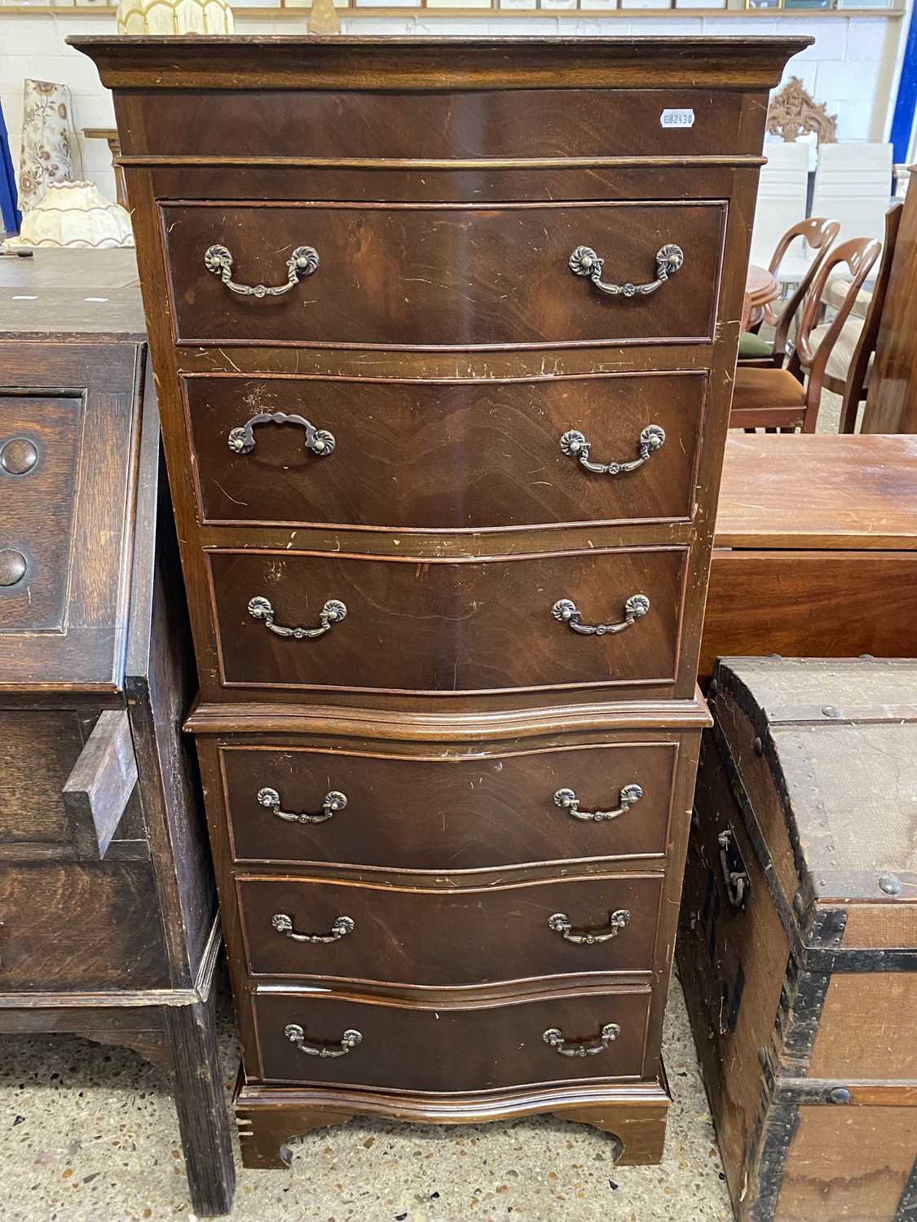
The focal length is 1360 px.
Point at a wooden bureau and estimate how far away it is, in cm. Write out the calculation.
Location: (442, 542)
Opposite edges: (433, 46), (459, 1116)
Size in pixels = √((459 − 433)² + (1116 − 46)²) = 1070 px
True size ≈ 107.8 cm
Depth = focal length × true size ÷ size in pixels = 1360 × 107.8 ÷ 1070 = 137.0 cm
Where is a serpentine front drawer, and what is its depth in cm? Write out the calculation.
Location: (443, 274)
Opposite edges: (169, 274), (716, 274)
Size in pixels = 716 − 169 = 547 px
True size ≈ 51.2 cm
Depth = focal length × true size ÷ size in pixels = 1360 × 51.2 ÷ 547 = 127.3 cm
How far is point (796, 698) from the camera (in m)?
1.622
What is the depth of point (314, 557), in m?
1.395
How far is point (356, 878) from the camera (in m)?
1.555
